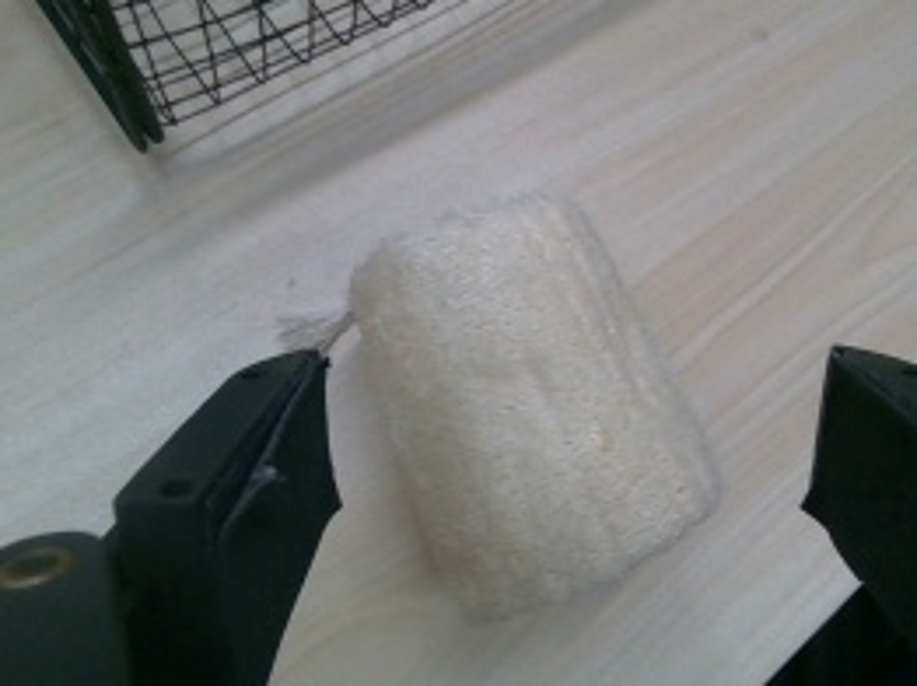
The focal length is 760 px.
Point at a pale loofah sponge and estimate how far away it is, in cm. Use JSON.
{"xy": [544, 428], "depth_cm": 14.5}
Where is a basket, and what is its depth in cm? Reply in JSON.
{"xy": [187, 12], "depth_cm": 20.6}
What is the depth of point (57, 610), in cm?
6.0
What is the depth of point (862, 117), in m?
0.254
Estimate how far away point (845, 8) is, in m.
0.262
